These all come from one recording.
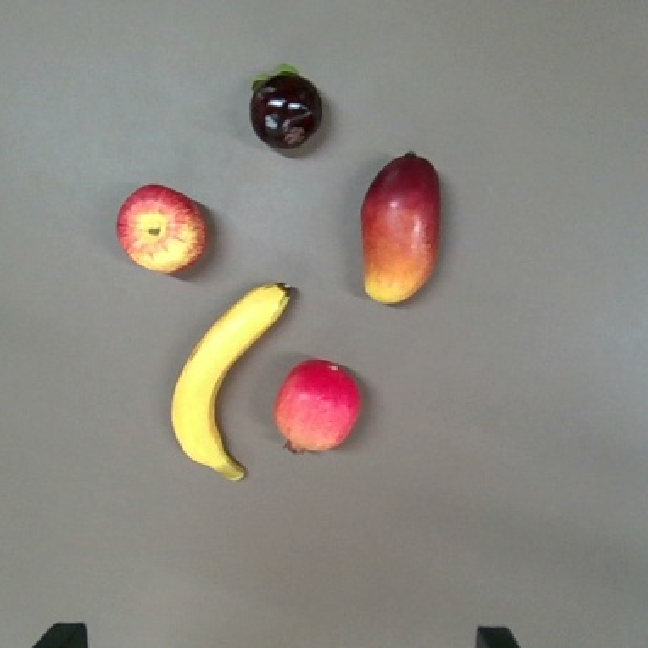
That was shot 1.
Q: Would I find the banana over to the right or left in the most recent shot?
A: left
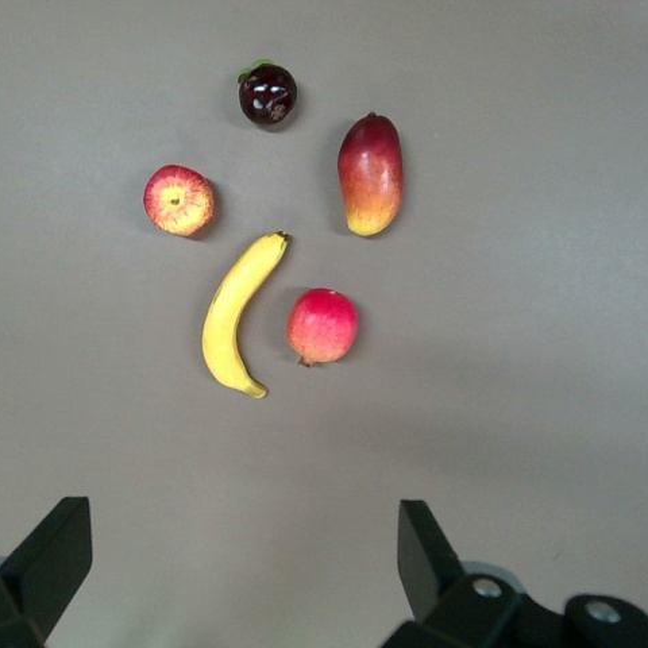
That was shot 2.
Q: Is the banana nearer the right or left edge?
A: left
